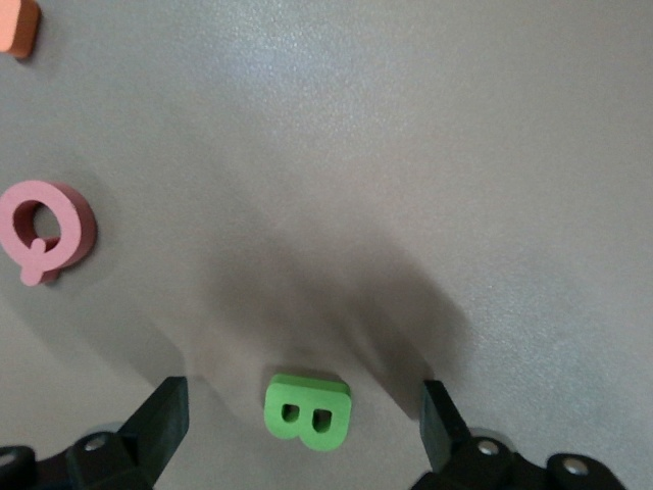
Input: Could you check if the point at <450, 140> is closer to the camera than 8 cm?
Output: Nope
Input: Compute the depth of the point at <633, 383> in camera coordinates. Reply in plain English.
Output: Depth: 14.0 cm.
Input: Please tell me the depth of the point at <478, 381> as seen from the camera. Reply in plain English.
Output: 14.4 cm from the camera.
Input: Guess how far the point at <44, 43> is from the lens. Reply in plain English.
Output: Looks like 13.6 cm.
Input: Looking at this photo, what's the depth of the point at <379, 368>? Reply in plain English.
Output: That's 14.7 cm.
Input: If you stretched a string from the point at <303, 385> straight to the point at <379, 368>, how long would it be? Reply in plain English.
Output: About 2.9 cm.
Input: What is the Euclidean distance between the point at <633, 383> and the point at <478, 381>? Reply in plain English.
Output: Estimated: 5.4 cm.
